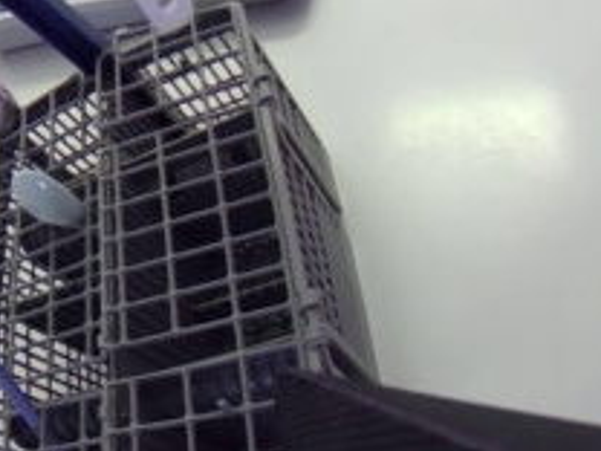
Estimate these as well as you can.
* **farther object (pixel 339,198 | pixel 65,24):** pixel 339,198
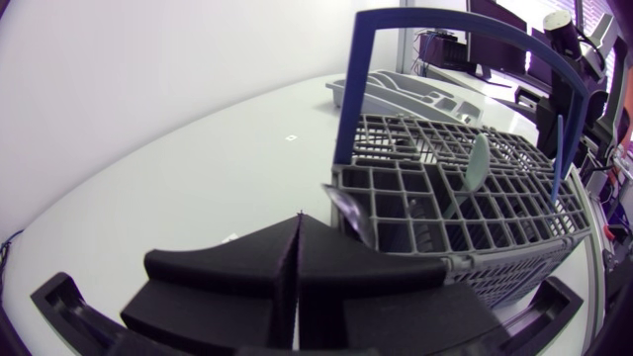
* **farther object (pixel 304,161 | pixel 131,249):** pixel 304,161
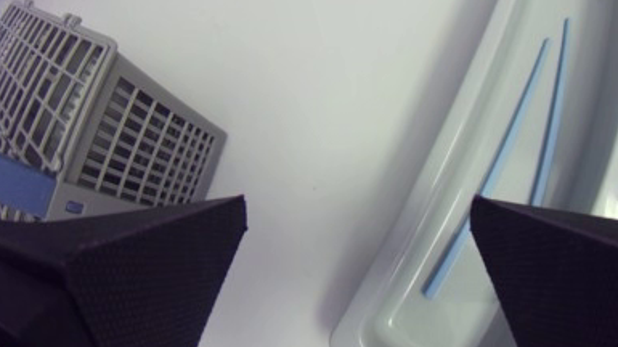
* **farther object (pixel 538,126 | pixel 53,74):** pixel 538,126
